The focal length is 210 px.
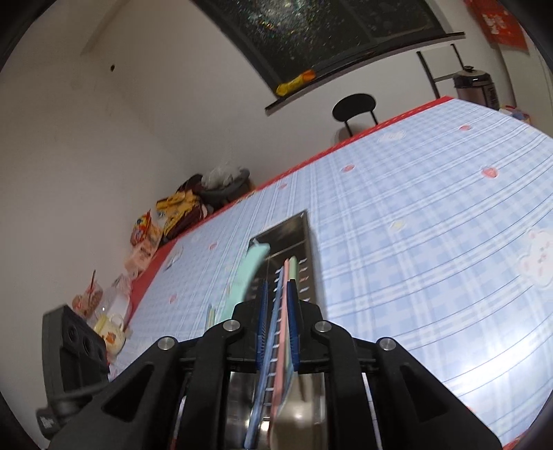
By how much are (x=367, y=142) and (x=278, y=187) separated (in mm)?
252

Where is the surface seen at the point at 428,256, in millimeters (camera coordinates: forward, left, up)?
(164, -146, -25)

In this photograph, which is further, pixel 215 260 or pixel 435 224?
pixel 215 260

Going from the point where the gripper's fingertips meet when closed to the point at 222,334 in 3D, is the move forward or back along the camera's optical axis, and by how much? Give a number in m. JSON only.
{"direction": "back", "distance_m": 0.056}

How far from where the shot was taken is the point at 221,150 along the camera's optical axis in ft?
4.289

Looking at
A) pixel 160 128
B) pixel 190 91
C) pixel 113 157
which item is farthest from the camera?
pixel 160 128

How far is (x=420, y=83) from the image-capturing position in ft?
2.738

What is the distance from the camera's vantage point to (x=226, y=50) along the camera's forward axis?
910 millimetres

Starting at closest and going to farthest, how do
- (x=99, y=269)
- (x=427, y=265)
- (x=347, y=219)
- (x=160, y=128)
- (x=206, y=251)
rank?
(x=427, y=265) → (x=347, y=219) → (x=206, y=251) → (x=99, y=269) → (x=160, y=128)

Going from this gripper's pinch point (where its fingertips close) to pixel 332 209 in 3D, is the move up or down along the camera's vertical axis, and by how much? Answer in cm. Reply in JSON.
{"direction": "up", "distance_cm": 6.9}

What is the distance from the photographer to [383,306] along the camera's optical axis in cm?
16.2

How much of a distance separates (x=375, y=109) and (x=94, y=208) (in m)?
1.624

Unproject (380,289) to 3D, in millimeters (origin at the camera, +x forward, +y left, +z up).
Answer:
(176, -98, -55)

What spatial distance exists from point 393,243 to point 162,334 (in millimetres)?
418

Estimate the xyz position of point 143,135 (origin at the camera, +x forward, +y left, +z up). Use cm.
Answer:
(118.4, 93.2, 66.9)

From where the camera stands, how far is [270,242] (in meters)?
0.322

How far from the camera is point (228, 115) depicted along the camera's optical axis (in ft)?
3.834

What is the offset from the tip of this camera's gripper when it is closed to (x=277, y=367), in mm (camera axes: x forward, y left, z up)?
(42, -1, -92)

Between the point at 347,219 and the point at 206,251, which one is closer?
the point at 347,219

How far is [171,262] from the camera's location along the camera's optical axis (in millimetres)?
617

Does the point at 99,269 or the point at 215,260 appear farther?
the point at 99,269

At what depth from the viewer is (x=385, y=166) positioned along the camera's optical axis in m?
0.316

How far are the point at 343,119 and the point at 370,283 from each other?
1.025 metres

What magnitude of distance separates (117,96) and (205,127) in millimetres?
823

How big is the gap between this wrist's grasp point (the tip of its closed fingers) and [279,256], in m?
0.181

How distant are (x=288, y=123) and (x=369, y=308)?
1.214 metres

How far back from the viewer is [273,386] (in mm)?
155
